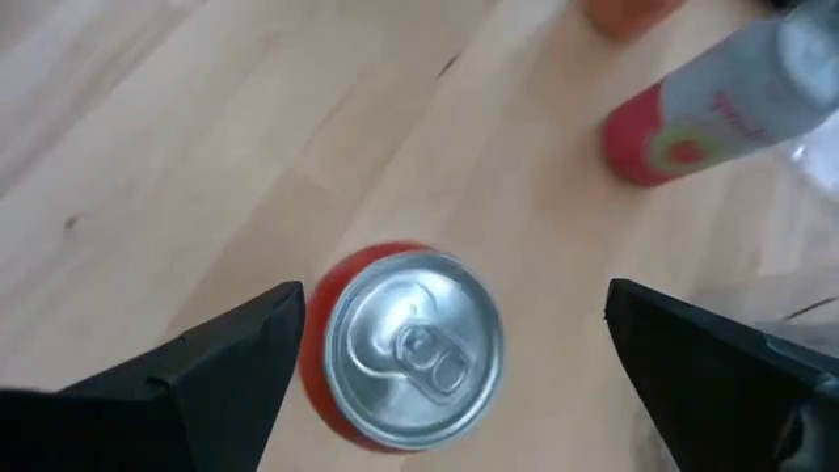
Q: What would it take, sideways and vertically, for the arm to point at the can at x=750, y=96 (meters)? Round it. Tell me briefly.
A: Go 0.16 m to the right and 0.05 m up.
Q: how far ahead of the gripper tips is the can at x=750, y=96 along its axis
(Unit: meters) Round it. Tell me briefly.
A: Still 0.13 m.
